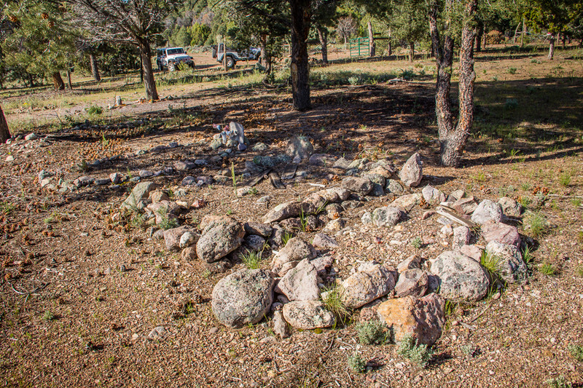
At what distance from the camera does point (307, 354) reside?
122 inches

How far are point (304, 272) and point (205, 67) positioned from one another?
31.8 m

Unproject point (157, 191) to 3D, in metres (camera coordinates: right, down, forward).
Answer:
(-2.10, -0.03, 5.63)

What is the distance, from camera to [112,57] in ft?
90.9

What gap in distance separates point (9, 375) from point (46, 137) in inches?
284

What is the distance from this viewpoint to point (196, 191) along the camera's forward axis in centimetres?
595

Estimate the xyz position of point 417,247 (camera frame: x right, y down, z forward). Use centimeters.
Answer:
(145, 62, 412)

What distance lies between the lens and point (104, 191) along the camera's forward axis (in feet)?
20.1

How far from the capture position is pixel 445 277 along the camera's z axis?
359cm

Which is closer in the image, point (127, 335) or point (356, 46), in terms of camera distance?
point (127, 335)

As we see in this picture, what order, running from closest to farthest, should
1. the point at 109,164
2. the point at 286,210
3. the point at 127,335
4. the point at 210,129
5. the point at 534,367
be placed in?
1. the point at 534,367
2. the point at 127,335
3. the point at 286,210
4. the point at 109,164
5. the point at 210,129

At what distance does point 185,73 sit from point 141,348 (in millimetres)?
24338

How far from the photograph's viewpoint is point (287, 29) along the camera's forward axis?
14.0 m

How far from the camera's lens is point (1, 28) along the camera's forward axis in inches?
360

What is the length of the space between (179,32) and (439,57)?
205 feet

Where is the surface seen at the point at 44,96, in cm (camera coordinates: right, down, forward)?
(-1291, -511, 1883)

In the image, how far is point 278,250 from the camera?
4445 millimetres

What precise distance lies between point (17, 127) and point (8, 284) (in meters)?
8.42

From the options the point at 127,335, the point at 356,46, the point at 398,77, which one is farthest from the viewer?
the point at 356,46

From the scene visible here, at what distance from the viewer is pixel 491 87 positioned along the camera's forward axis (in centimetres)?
1420

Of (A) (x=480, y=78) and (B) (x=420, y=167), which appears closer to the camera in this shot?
(B) (x=420, y=167)

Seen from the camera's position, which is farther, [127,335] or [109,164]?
[109,164]

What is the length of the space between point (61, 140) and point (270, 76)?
9.69 metres
